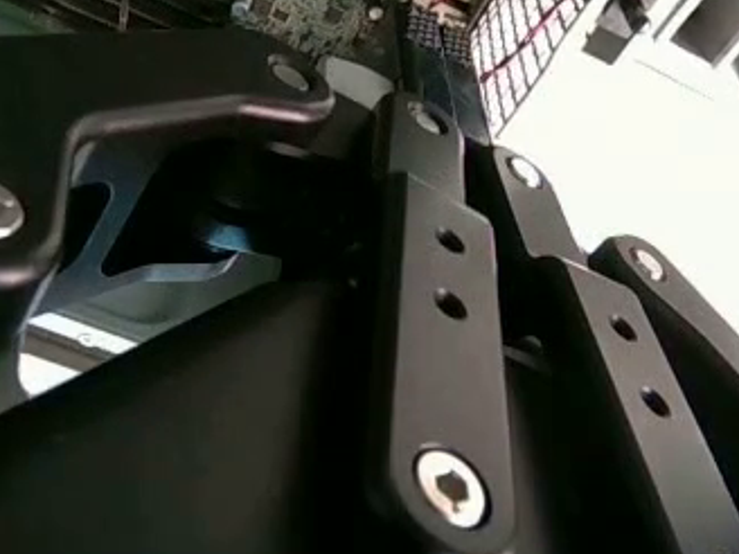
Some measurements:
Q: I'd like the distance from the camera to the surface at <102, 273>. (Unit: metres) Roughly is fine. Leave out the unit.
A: 0.10
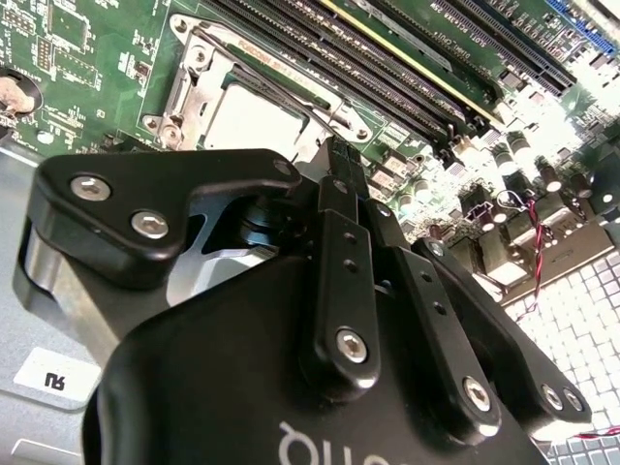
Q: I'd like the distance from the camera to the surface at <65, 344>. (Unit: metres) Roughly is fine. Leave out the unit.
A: 0.18
